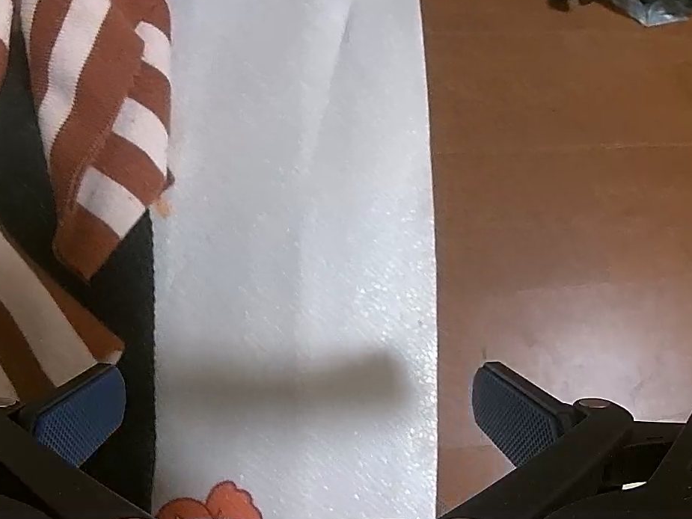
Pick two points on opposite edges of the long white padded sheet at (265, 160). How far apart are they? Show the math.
True size ≈ 9.7 cm
Edge pixels: (173, 160), (431, 160)
Size in the image = 431 - 173 = 258 px
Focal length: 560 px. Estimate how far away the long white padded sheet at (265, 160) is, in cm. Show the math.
Depth = focal length * true size / size in the image = 560 * 9.7 / 258 = 21.1 cm
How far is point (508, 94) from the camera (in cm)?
71.3
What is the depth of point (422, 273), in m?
0.191
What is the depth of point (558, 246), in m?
0.658
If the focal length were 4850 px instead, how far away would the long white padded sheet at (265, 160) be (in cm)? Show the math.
Depth = focal length * true size / size in the image = 4850 * 9.7 / 258 = 182.3 cm
